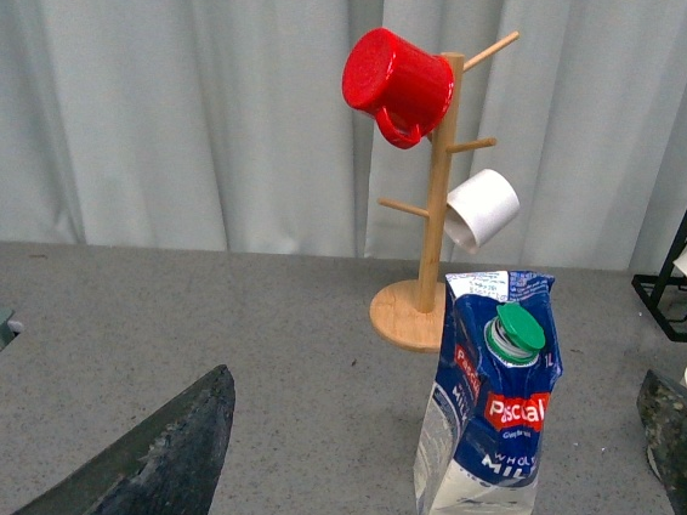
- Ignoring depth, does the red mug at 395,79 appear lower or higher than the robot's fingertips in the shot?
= higher
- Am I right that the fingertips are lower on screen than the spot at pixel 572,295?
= yes
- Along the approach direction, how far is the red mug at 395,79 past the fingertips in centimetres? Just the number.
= 33.0
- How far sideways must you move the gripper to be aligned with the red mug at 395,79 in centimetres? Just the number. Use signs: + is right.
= -0.4
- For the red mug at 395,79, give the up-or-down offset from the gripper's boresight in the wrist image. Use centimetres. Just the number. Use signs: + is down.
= -2.4
